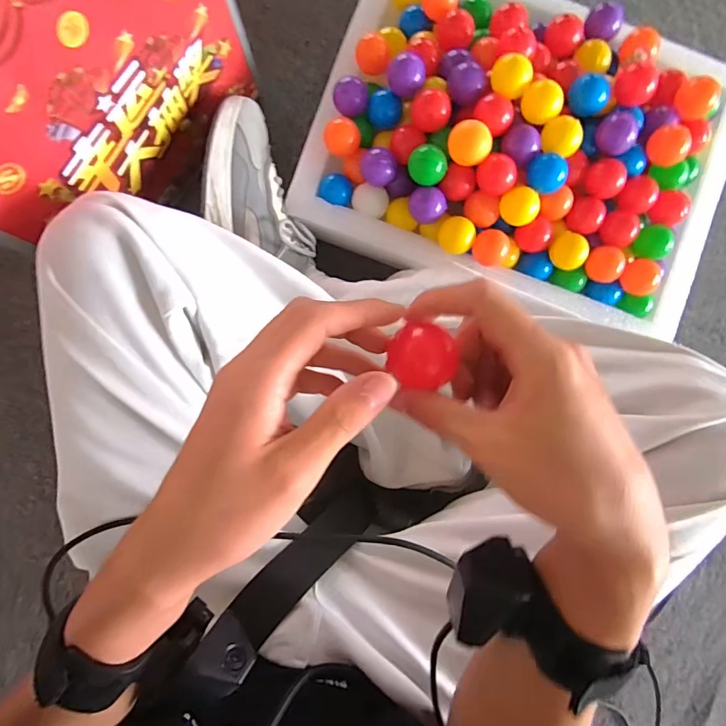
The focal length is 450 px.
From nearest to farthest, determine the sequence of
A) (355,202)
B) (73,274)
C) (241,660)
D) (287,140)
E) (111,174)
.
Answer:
(241,660) < (73,274) < (111,174) < (355,202) < (287,140)

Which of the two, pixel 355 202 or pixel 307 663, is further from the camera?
pixel 355 202

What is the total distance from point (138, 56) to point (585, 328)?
0.432 metres

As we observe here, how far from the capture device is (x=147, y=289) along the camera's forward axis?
13.07 inches

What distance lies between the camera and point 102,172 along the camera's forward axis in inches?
15.75

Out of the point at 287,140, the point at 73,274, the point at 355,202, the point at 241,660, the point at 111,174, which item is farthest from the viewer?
the point at 287,140

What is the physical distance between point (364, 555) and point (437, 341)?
0.252m

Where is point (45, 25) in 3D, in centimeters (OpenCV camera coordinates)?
(-20.0, -21.2, 28.4)

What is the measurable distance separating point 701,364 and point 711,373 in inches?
0.45

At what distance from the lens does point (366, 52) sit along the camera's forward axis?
46.1 cm

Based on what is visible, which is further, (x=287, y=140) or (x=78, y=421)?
(x=287, y=140)

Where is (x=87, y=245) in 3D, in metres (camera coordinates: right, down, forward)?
(-0.196, -0.084, 0.322)

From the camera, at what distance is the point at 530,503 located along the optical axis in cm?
19.8

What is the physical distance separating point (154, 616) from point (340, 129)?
1.416 feet

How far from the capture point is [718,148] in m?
0.491

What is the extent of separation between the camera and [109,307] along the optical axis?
327 mm

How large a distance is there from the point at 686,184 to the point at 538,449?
0.463 m

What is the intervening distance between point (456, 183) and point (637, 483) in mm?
346

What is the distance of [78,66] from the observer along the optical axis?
1.056ft

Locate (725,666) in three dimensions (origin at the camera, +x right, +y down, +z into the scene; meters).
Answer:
(0.431, 0.360, 0.532)

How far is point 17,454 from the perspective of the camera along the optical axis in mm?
519

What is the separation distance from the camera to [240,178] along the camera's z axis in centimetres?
44.5
